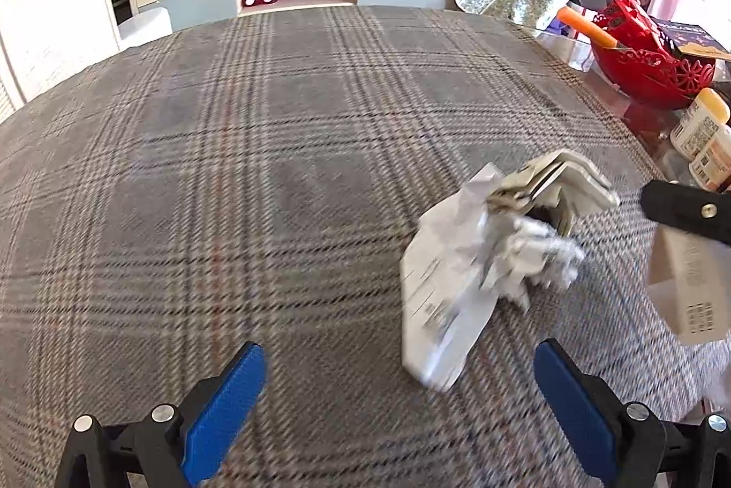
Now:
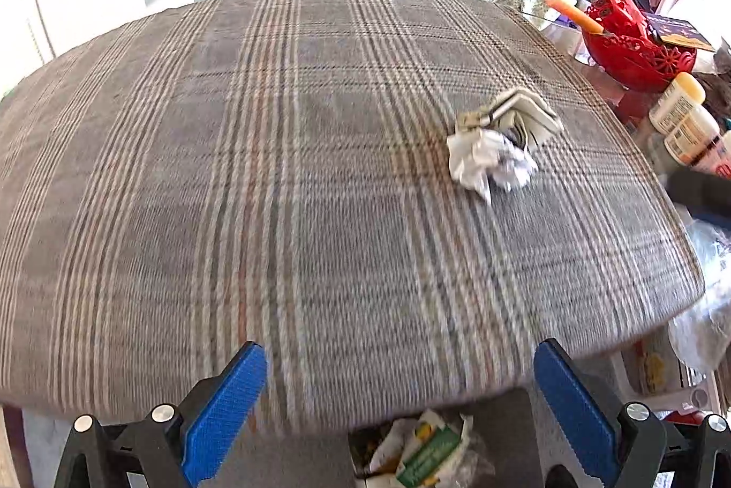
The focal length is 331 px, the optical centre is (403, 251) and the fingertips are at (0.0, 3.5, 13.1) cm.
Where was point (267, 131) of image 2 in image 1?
[230, 226]
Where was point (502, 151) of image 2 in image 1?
[549, 253]
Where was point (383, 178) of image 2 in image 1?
[386, 291]
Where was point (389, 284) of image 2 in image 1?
[408, 445]
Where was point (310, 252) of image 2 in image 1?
[303, 409]
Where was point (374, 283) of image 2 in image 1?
[390, 446]
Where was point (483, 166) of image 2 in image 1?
[523, 273]
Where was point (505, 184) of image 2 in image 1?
[545, 282]
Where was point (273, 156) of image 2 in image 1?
[240, 267]
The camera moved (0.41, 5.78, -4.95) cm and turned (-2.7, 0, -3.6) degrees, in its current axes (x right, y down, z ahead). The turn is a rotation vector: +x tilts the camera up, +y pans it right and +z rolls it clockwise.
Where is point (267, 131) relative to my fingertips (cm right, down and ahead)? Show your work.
Match in image 1: (230, 226)
Lens distortion: too large to triangulate
Depth by eye ~ 21.0 cm
Right of the camera ~ -9.6 cm
Down from the camera ~ -8.5 cm
Offset = (right, down, depth) - fingertips = (-9.6, -8.5, 21.0) - (0.0, 3.5, 13.1) = (-9.6, -12.0, 7.9) cm
Between the fingers? no
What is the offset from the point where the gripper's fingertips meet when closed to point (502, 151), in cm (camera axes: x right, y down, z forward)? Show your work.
Match in image 1: (549, 253)
Lens distortion: too large to triangulate
Depth by eye ~ 18.7 cm
Right of the camera ~ 6.0 cm
Down from the camera ~ -6.0 cm
Offset = (right, down, depth) - fingertips = (6.0, -6.0, 18.7) - (0.0, 3.5, 13.1) = (6.0, -9.5, 5.6) cm
Between the fingers? no
